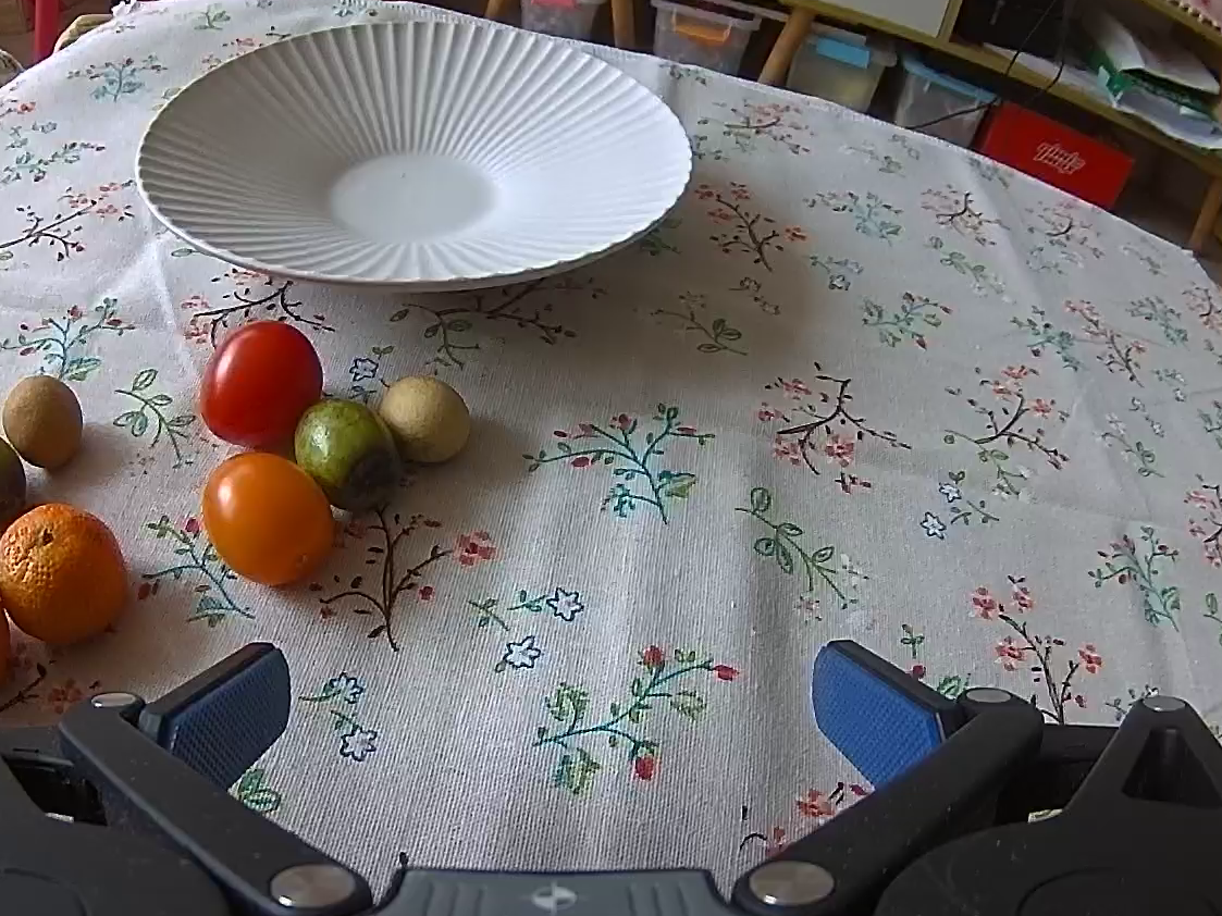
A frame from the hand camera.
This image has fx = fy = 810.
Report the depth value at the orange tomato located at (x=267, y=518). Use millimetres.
190 millimetres
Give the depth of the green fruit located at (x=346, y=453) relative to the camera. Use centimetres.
20 centimetres
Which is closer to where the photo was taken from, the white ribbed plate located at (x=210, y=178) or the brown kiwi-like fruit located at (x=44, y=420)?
the brown kiwi-like fruit
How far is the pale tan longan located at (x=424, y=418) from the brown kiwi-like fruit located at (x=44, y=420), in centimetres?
12 centimetres
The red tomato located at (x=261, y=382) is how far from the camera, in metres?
0.21 metres
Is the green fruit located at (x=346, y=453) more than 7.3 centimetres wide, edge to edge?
no
